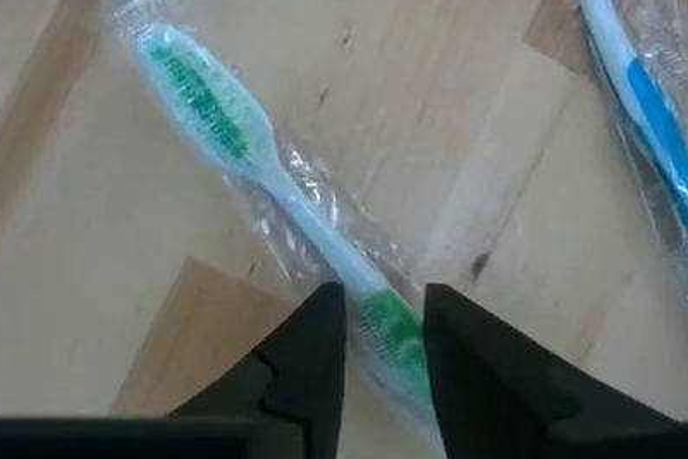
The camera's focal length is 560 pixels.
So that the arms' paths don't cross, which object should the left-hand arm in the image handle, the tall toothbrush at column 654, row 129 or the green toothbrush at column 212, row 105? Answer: the green toothbrush
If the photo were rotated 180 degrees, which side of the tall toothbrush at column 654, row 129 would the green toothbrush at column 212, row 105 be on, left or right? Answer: right
